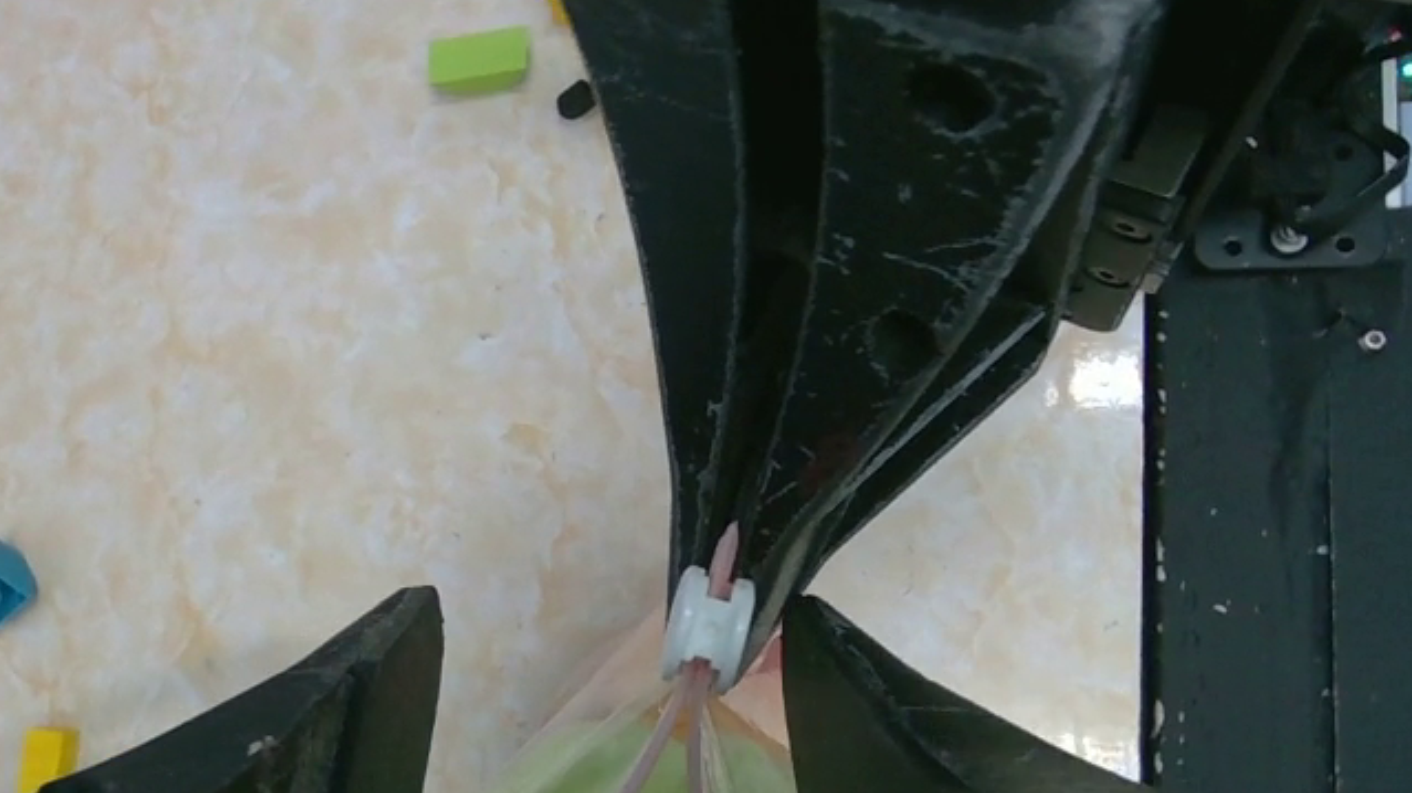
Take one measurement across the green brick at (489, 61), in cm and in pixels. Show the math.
Real size ≈ 5.3 cm
Edges: (430, 71), (528, 55)
Apparent size = √((528 − 430)² + (71 − 55)²) = 99 px
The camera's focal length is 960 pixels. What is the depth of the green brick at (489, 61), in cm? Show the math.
Distance from the camera = focal length × real size ÷ apparent size = 960 × 5.3 ÷ 99 = 51.4 cm
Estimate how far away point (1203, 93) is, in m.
0.106
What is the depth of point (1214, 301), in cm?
40.3
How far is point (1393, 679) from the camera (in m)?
0.363
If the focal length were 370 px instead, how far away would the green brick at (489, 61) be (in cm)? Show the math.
Distance from the camera = focal length × real size ÷ apparent size = 370 × 5.3 ÷ 99 = 19.8 cm
